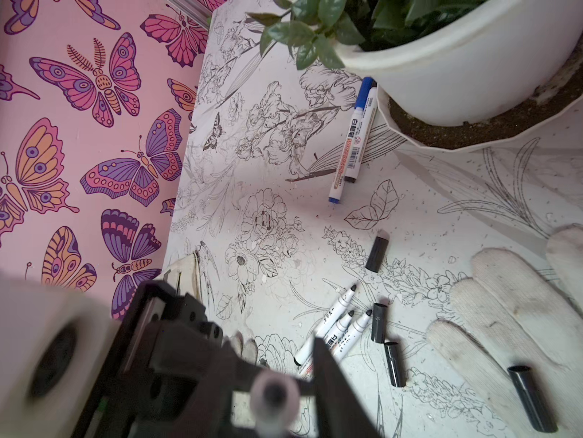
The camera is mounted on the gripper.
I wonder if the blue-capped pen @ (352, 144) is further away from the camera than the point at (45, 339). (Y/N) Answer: Y
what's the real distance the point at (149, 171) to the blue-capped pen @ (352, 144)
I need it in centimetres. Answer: Approximately 57.9 cm.
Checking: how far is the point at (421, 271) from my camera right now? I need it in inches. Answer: Roughly 9.8 in from the viewpoint.
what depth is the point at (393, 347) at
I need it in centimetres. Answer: 24.7 cm, roughly.
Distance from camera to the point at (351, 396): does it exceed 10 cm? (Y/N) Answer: N
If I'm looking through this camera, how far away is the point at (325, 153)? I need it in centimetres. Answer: Around 33.7 cm.
